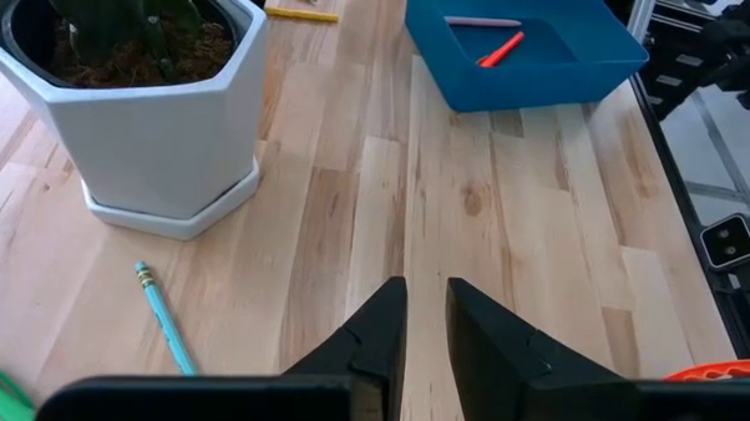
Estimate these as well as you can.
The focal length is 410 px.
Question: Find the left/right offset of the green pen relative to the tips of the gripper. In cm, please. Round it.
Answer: Left by 22 centimetres

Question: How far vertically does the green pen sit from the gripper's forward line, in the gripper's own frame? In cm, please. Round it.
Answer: Down by 12 centimetres

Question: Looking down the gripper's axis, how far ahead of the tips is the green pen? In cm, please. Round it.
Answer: 8 centimetres

